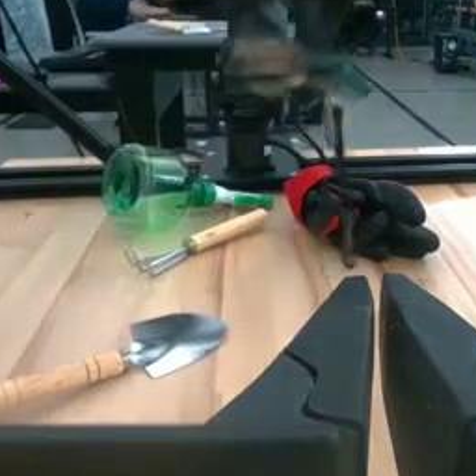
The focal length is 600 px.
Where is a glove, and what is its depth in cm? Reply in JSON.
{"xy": [363, 212], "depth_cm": 58.3}
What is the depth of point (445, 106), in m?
5.59
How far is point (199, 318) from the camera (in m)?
0.46
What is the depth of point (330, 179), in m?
0.62
